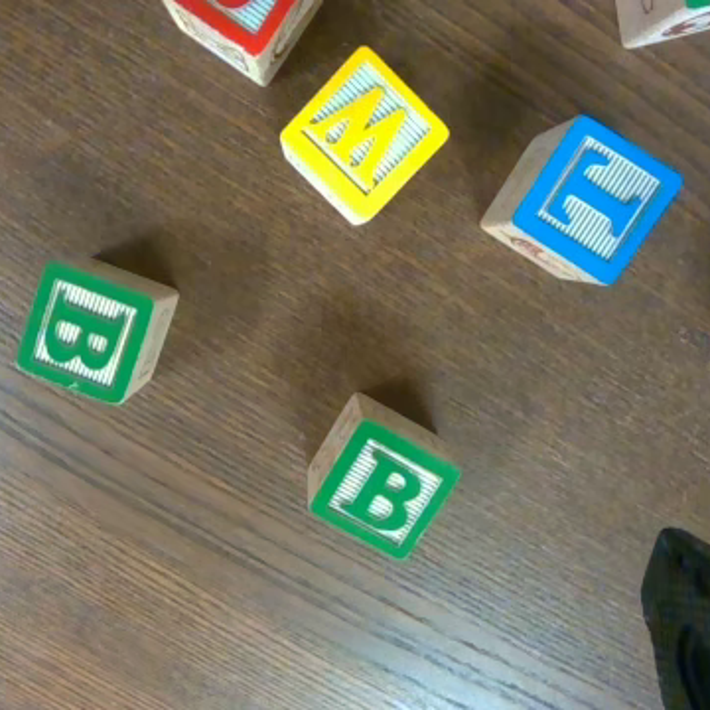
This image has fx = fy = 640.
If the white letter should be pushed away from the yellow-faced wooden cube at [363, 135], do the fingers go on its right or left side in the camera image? left
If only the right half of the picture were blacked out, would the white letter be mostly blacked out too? yes
